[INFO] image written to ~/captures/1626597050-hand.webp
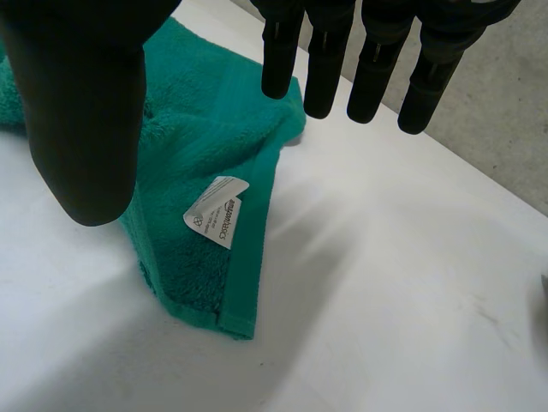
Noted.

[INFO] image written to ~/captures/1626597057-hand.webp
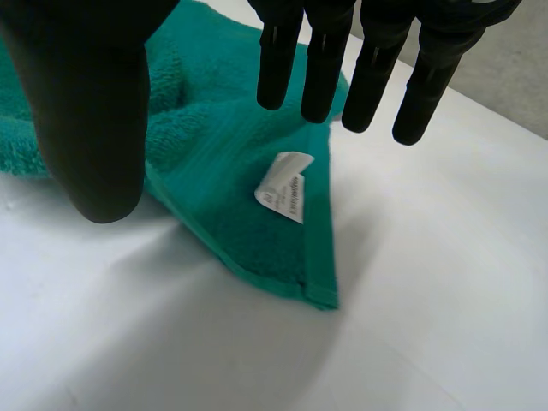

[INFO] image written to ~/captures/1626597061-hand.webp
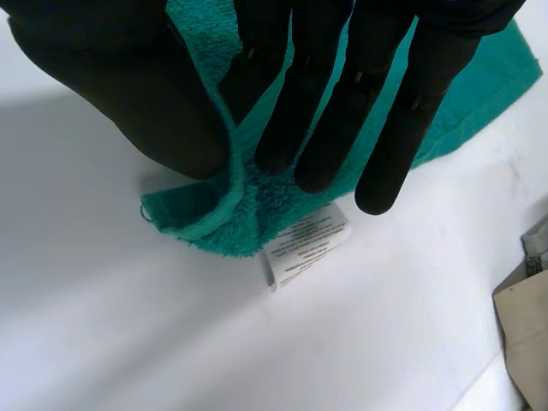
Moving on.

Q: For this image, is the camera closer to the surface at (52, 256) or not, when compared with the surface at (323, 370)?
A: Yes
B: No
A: A: Yes
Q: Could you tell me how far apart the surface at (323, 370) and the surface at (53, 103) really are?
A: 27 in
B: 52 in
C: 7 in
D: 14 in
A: C: 7 in
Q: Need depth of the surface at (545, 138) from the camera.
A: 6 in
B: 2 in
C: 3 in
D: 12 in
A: D: 12 in
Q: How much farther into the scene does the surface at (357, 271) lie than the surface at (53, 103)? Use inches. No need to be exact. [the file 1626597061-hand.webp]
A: 2 in
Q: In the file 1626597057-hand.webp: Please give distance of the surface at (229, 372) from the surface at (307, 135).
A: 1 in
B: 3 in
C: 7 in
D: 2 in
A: C: 7 in
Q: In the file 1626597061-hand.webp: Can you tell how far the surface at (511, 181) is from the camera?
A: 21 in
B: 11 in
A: B: 11 in
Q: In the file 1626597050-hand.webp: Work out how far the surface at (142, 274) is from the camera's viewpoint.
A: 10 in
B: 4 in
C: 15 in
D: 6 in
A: D: 6 in
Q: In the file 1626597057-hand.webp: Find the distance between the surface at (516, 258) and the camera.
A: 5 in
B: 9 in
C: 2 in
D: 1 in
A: B: 9 in
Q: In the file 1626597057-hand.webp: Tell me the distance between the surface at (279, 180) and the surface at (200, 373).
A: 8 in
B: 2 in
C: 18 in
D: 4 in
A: D: 4 in
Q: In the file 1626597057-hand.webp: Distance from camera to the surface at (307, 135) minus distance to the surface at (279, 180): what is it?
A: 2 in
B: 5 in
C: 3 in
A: C: 3 in
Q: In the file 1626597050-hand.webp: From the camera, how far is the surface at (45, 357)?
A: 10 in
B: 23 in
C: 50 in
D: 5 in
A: D: 5 in
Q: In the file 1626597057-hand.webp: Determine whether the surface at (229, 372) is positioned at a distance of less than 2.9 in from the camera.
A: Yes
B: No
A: B: No
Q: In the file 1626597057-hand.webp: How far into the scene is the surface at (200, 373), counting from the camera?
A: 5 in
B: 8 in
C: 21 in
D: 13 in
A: A: 5 in
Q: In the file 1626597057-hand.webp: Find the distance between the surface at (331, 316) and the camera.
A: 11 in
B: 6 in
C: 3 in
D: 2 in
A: B: 6 in
